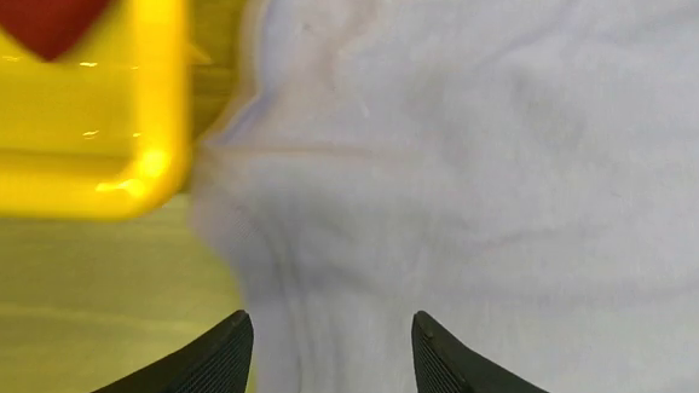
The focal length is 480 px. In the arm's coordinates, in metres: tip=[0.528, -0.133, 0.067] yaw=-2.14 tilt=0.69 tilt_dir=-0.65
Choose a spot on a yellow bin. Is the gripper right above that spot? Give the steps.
Yellow bin: pixel (78, 136)
Spot straight below the gripper: (326, 285)
Error right in the picture ≈ -0.089 m
Error up in the picture ≈ 0.059 m
Picture right, in the arm's axes = (cos(yaw), sin(yaw)) = (cos(-2.14), sin(-2.14)) = (-0.539, -0.842)
Picture up, in the arm's axes = (-sin(yaw), cos(yaw)) = (0.842, -0.539)
Move = error right · picture right + error up · picture up = -0.089 · (-0.539, -0.842) + 0.059 · (0.842, -0.539) = (0.098, 0.043) m
Goal = tip + move = (0.528, -0.133) + (0.098, 0.043) = (0.626, -0.090) m
Length of the move = √(0.098² + 0.043²) = 0.107 m
Lined up (within 0.02 m)? 0.107 ≥ 0.02, so no
